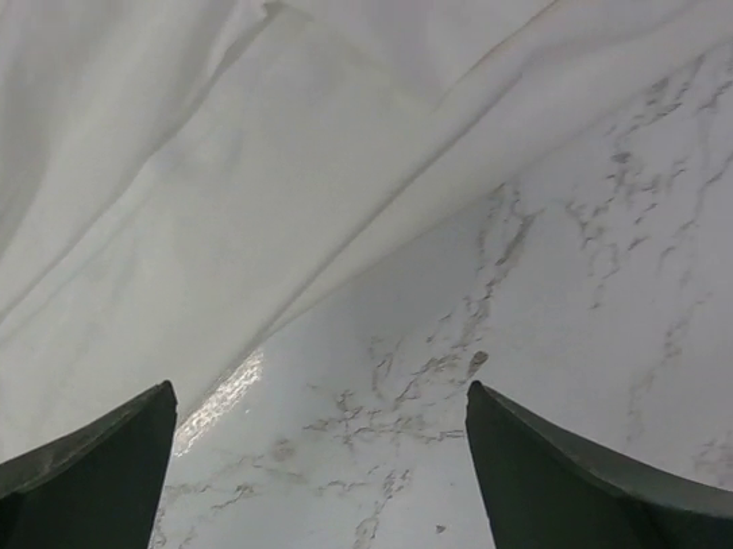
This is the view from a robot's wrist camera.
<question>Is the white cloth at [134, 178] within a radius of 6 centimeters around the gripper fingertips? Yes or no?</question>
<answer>no</answer>
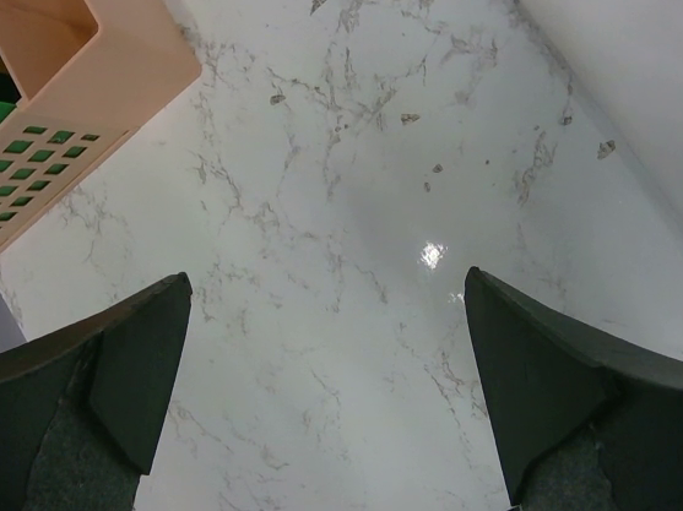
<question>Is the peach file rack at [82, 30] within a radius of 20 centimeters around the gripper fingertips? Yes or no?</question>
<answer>no</answer>
